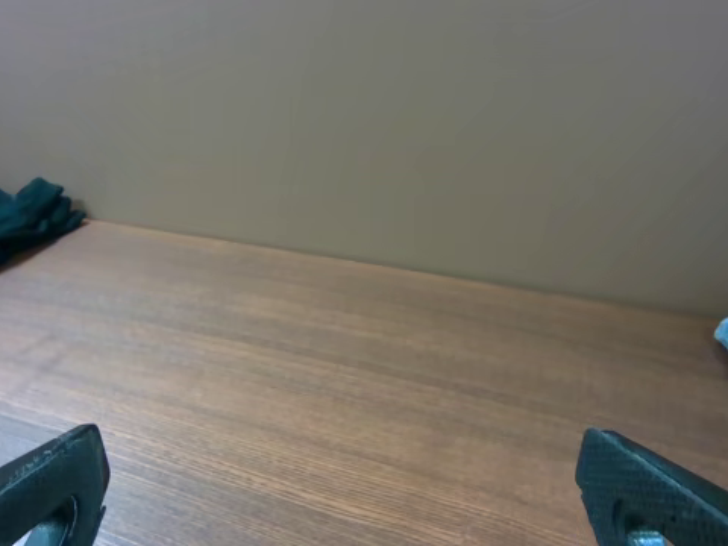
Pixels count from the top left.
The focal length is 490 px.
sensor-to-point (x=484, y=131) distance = 545 mm
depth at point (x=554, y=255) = 586 mm
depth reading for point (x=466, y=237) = 604 mm
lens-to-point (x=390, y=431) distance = 371 mm
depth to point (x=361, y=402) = 400 mm
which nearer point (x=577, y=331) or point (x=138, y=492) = Point (x=138, y=492)
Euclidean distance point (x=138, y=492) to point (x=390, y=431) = 176 mm
